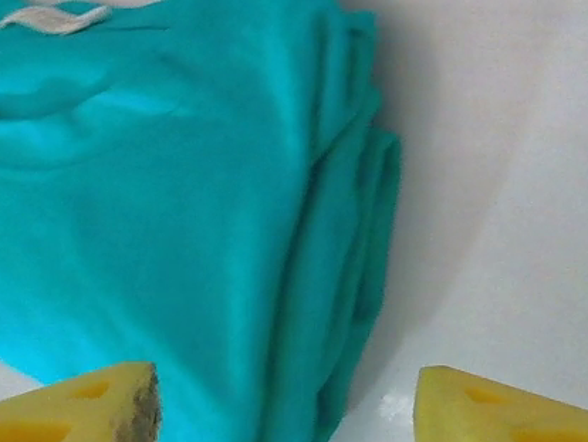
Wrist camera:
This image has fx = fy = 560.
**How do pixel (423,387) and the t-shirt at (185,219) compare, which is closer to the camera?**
pixel (423,387)

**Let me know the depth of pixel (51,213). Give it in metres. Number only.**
0.160

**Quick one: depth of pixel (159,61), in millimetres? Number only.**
149

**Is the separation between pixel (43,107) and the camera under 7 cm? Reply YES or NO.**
NO

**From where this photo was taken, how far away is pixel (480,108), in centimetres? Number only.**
13.8

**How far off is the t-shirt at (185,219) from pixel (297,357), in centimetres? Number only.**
4.4

